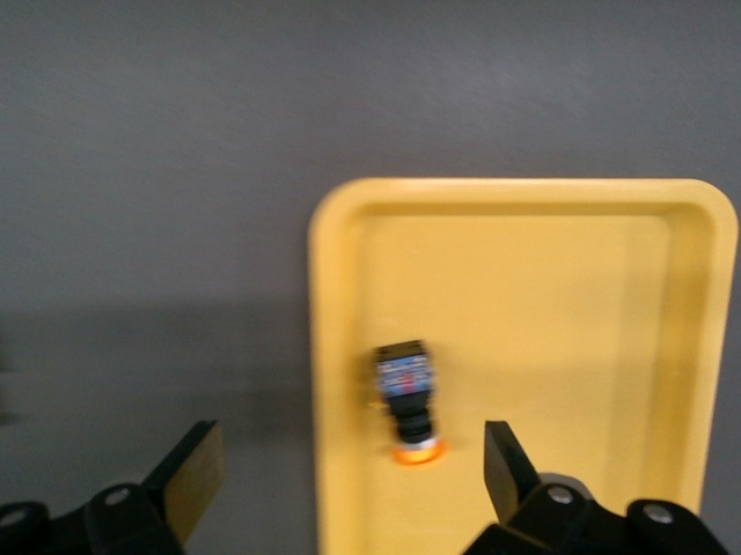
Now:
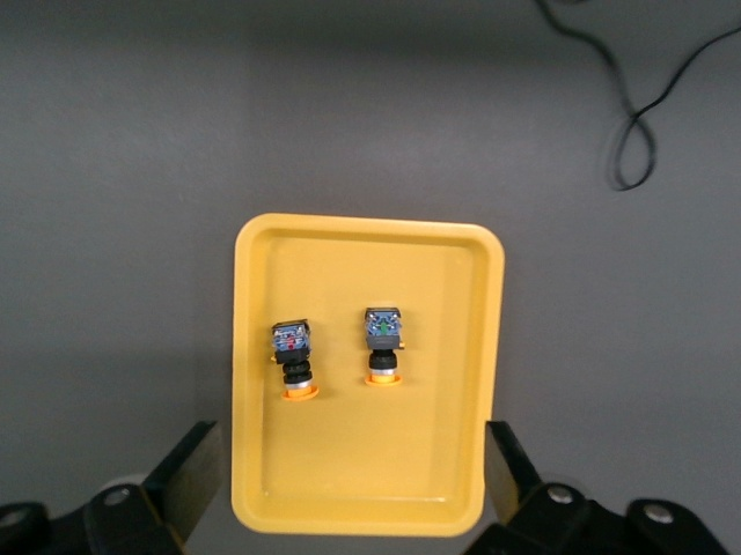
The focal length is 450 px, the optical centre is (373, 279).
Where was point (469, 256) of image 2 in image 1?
[664, 229]
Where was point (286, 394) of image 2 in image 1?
[400, 457]
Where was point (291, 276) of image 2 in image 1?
[395, 277]
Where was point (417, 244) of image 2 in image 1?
[587, 215]
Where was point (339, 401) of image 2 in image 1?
[470, 455]
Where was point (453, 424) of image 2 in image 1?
[633, 476]
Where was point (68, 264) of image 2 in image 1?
[47, 277]
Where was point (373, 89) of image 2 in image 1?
out of view
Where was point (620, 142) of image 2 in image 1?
out of view
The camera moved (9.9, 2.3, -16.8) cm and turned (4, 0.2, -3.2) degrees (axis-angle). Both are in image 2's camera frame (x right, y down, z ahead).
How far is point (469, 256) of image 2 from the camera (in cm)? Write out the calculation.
Same point in image 1: (664, 229)
Lens distortion: small
Corrected for the turn = (664, 229) rotated by (-4, -0.2, 3.2) degrees = (662, 277)
Disparity in x = 662 - 469 = 193 px
Pixels from centre = 662 - 373 = 289 px
Depth = (focal length * move right - pixels from centre * move ahead) / disparity = (450 * 9.9 - 289 * (-16.8)) / 193 = (4455 - (-4855.2)) / 193 = 9310.2 / 193 = 48.2 cm
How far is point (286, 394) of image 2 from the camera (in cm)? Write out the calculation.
Same point in image 1: (400, 457)
Lens distortion: small
Corrected for the turn = (400, 457) rotated by (-4, -0.2, 3.2) degrees = (388, 496)
Disparity in x = 388 - 286 = 102 px
Pixels from centre = 388 - 373 = 15 px
Depth = (focal length * move right - pixels from centre * move ahead) / disparity = (450 * 9.9 - 15 * (-16.8)) / 102 = (4455 - (-252)) / 102 = 4707 / 102 = 46.1 cm
